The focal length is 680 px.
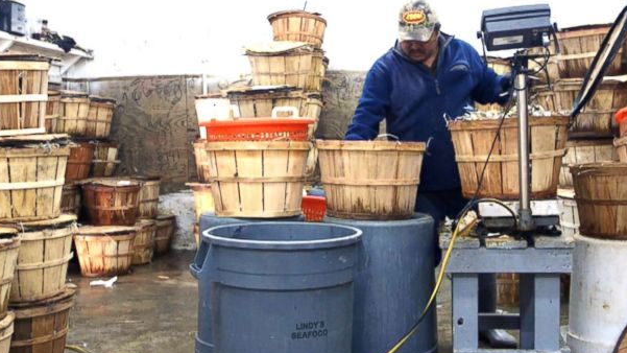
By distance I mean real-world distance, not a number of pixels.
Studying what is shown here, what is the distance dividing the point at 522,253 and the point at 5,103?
3.10m

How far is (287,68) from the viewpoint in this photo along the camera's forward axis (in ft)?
24.1

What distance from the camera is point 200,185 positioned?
780 centimetres

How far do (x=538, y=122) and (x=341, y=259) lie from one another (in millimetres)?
1283

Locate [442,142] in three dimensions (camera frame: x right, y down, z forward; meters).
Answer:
(0.82, -0.21, 4.35)

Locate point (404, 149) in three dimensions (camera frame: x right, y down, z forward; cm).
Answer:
(47, -14, 356)

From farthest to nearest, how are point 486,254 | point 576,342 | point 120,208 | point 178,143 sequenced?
point 178,143 > point 120,208 > point 576,342 > point 486,254

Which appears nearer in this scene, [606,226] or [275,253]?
[275,253]

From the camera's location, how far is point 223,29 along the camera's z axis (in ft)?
30.5

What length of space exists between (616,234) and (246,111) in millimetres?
4185

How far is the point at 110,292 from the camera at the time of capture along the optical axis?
21.3ft

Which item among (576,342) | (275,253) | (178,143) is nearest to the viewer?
(275,253)

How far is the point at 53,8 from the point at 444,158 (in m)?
6.88

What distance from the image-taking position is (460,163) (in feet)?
12.0

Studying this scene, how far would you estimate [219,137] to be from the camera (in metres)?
3.95

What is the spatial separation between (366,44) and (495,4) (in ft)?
5.55

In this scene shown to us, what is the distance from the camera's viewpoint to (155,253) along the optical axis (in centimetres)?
860

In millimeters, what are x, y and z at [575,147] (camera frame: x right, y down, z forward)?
(2263, -246, 5900)

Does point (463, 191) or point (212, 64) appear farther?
point (212, 64)

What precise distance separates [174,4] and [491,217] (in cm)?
704

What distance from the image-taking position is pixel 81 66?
9.57 m

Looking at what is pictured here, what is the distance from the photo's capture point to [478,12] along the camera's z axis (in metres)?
8.72
